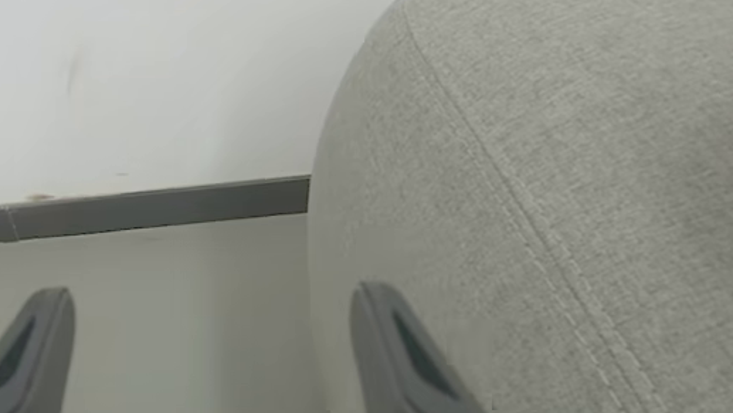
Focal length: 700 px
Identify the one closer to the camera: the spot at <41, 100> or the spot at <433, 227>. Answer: spot at <433, 227>
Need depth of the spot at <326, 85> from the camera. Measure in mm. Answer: 701
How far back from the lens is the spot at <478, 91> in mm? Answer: 294
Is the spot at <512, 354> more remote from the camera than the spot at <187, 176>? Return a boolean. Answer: False
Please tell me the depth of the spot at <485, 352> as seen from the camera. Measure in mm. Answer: 233
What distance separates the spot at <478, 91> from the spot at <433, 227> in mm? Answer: 57
